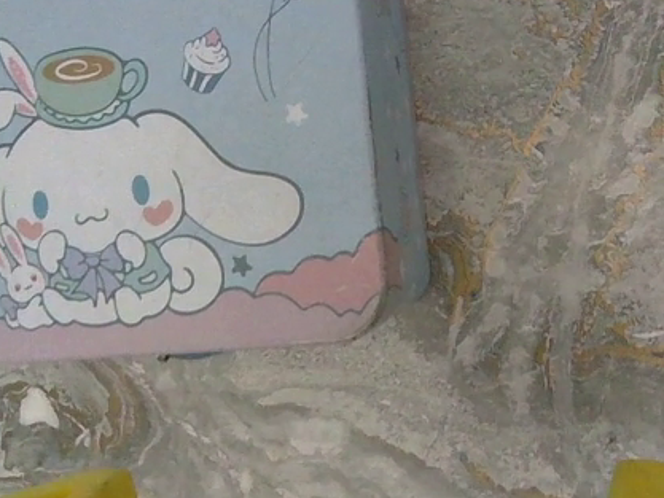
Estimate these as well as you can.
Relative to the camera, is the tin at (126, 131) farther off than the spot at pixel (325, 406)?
no
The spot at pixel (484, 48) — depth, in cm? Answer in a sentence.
The z-distance from the camera to the spot at pixel (484, 48) is 21.4 cm.
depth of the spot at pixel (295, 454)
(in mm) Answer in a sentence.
Relative to the camera, the spot at pixel (295, 454) sits at a depth of 240 mm.
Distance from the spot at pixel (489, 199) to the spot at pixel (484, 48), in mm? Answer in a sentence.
The distance from the spot at pixel (484, 48) to the spot at pixel (489, 199) is 53 mm.
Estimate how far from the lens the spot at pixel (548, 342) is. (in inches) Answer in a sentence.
From where the picture was taken, the spot at pixel (548, 342) is about 8.2 in away.
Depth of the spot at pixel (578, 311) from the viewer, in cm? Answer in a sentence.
The spot at pixel (578, 311) sits 20.4 cm from the camera.
